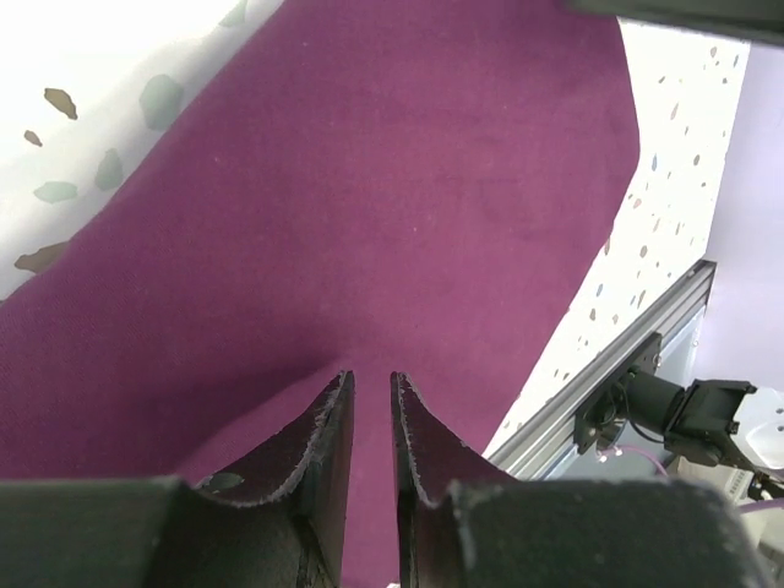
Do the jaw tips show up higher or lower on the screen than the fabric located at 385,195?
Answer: lower
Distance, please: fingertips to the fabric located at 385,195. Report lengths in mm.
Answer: 60 mm
